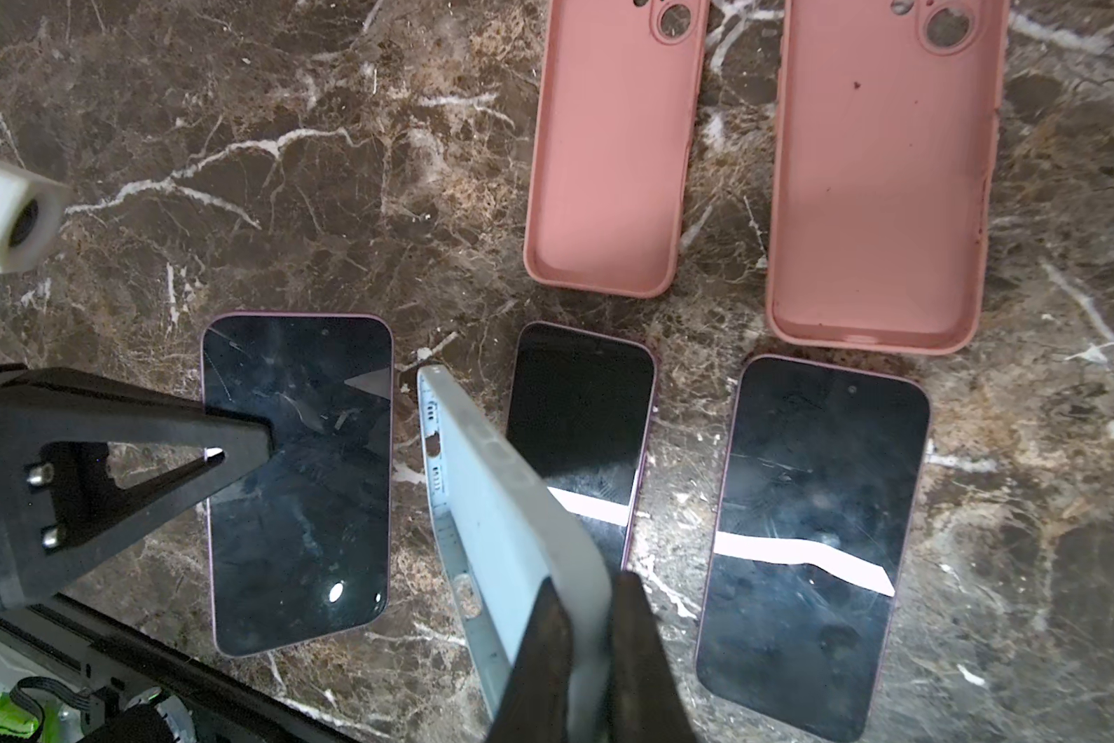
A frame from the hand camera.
Measured along its longest side, the phone located at x=828, y=426 is about 146 millimeters.
From the viewpoint of this photo, the phone located at x=828, y=426 is 190 millimeters away.
